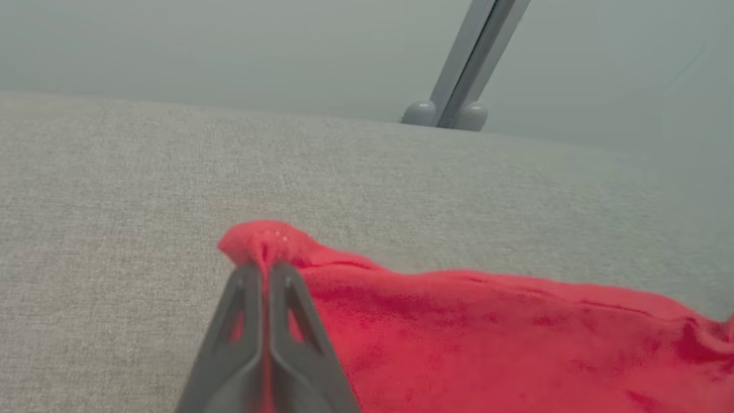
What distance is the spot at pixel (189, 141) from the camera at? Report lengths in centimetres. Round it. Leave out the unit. 26
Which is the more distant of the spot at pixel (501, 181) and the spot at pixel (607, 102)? spot at pixel (607, 102)
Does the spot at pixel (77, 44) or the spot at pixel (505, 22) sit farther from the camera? spot at pixel (505, 22)
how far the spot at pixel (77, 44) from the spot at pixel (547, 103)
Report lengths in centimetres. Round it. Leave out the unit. 58
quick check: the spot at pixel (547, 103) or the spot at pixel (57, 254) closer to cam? spot at pixel (57, 254)
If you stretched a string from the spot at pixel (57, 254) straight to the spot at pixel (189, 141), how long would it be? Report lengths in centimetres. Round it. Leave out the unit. 11
